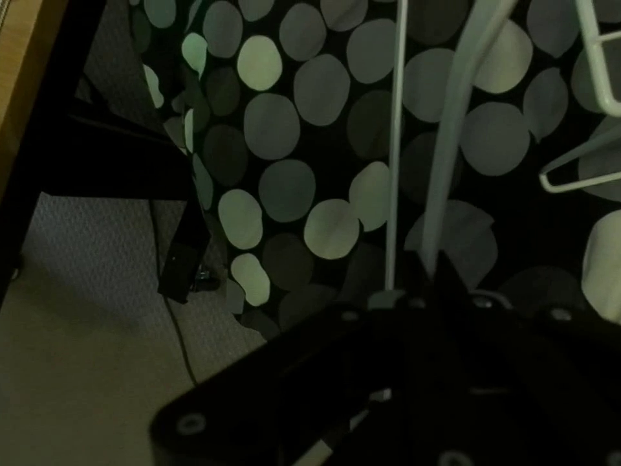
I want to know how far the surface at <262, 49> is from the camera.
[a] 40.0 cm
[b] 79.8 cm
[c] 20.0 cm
[a] 40.0 cm
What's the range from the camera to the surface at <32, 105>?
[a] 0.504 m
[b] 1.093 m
[a] 0.504 m
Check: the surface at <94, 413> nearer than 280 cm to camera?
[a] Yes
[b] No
[a] Yes
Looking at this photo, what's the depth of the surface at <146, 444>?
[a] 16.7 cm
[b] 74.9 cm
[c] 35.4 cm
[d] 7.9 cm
[d] 7.9 cm
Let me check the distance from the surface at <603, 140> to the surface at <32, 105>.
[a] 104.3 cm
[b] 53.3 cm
[b] 53.3 cm
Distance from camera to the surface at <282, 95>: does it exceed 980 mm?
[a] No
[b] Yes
[a] No
